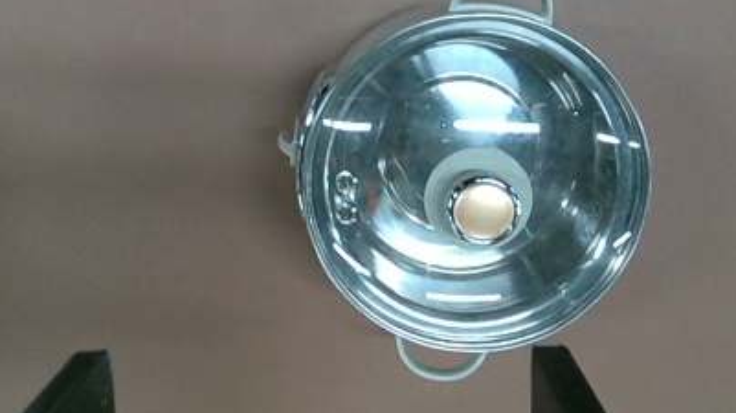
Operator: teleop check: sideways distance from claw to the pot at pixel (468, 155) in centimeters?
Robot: 7.7 centimeters right
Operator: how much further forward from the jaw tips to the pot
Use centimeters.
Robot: ~29.3 centimeters
